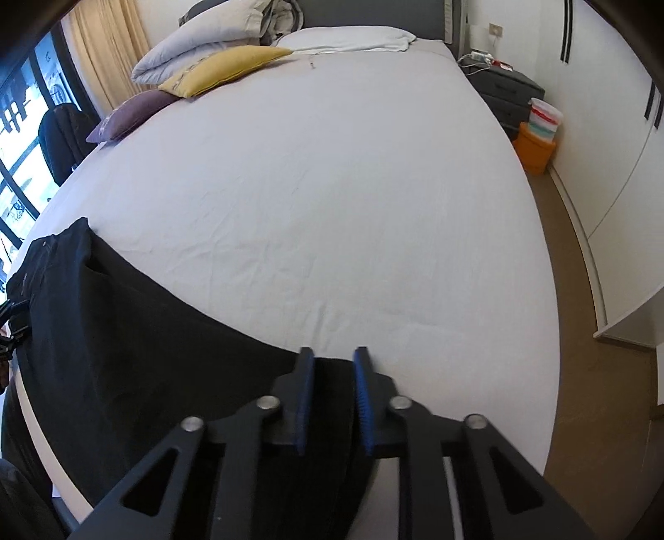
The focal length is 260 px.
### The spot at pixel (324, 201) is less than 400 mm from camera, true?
yes

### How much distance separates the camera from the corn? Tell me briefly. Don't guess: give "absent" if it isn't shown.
absent

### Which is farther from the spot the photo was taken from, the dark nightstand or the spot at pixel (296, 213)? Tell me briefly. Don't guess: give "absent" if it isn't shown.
The dark nightstand, I'd say.

